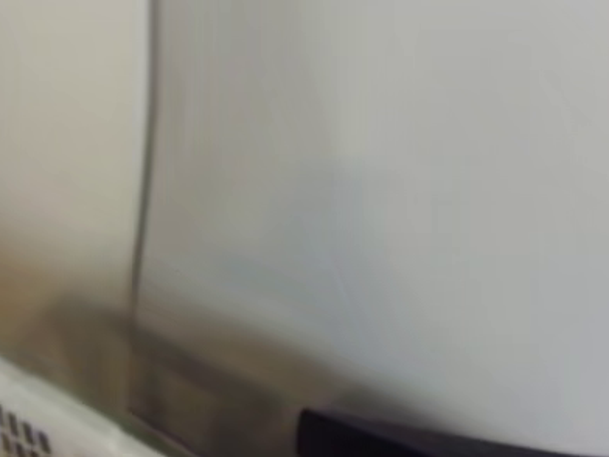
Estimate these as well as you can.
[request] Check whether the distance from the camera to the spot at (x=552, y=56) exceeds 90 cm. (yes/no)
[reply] no
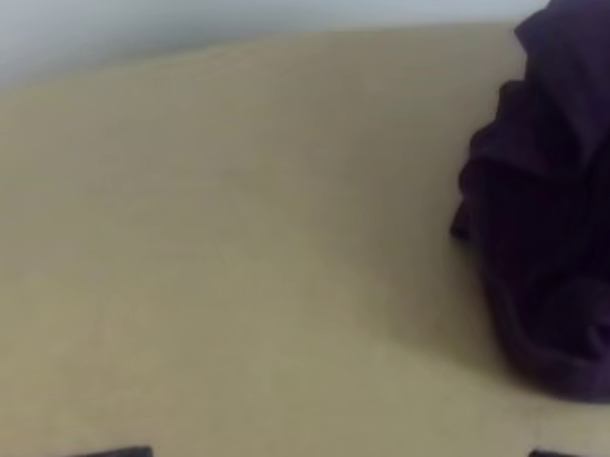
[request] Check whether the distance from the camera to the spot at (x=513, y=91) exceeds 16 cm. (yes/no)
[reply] yes
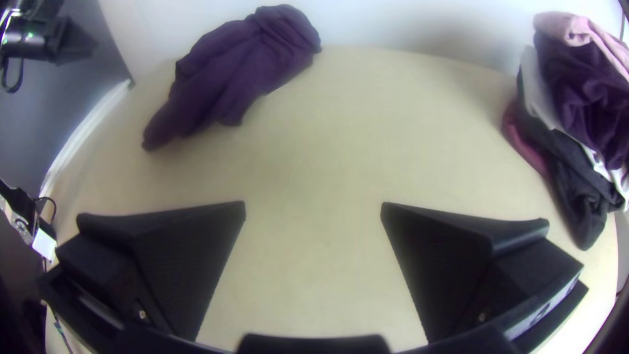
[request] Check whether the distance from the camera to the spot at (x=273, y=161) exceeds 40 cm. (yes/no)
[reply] no
